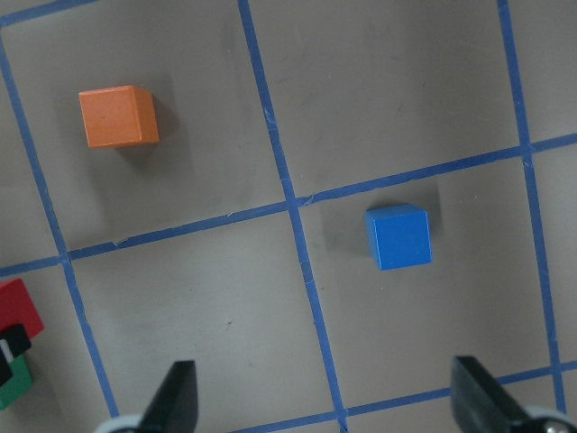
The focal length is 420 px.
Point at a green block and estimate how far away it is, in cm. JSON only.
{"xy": [21, 382], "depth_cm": 44.7}
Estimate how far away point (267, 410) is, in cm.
46.4
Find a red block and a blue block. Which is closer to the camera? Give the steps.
Red block: pixel (16, 307), depth ~ 33.5 cm
Blue block: pixel (398, 229), depth ~ 37.7 cm
Depths: 33.5 < 37.7
Closer: red block
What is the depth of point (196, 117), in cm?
41.4
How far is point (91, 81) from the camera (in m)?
0.41
